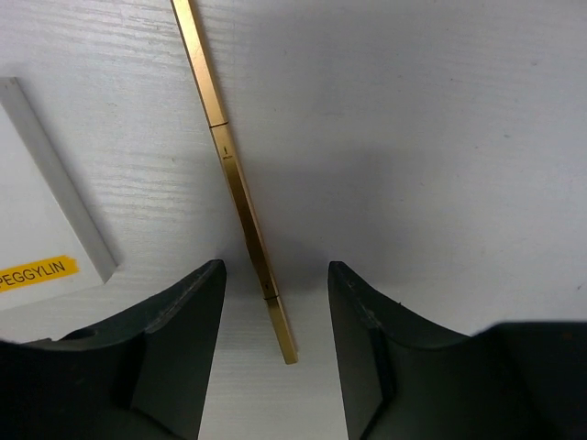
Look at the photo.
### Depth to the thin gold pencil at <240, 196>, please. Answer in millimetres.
133 mm

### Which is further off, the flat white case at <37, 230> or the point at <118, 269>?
the point at <118, 269>

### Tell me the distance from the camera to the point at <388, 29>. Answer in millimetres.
115 mm

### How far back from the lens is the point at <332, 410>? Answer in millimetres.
192 mm

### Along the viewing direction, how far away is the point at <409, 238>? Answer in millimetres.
149 mm

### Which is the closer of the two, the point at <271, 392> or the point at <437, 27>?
the point at <437, 27>

